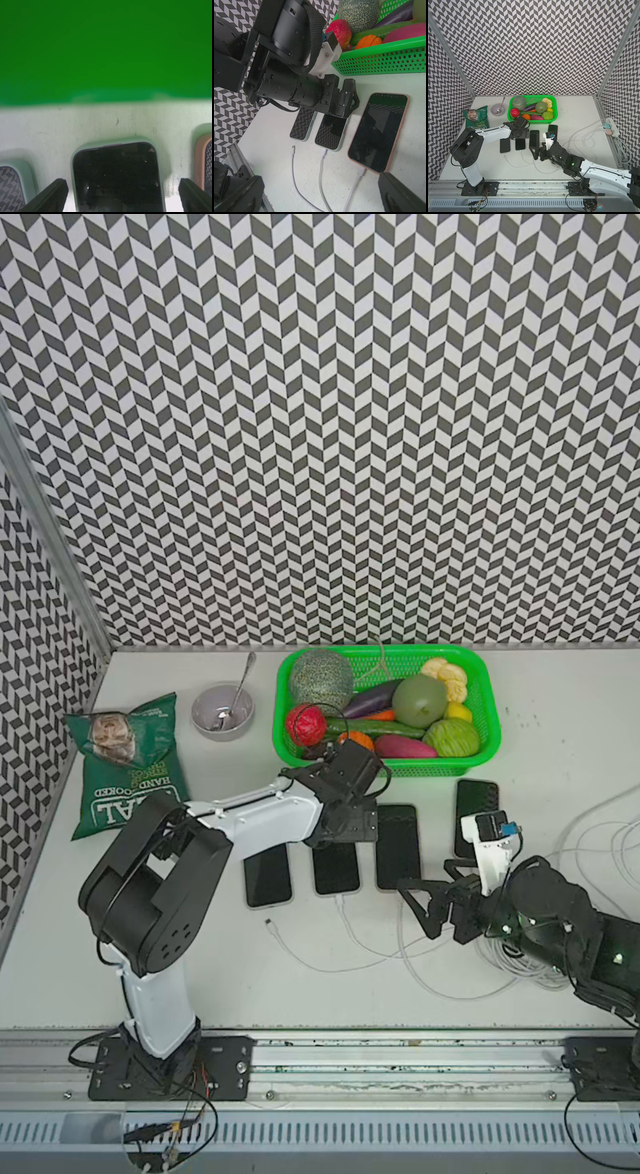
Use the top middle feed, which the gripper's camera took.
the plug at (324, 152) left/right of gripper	Right.
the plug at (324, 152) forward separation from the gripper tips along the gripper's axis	14 cm.
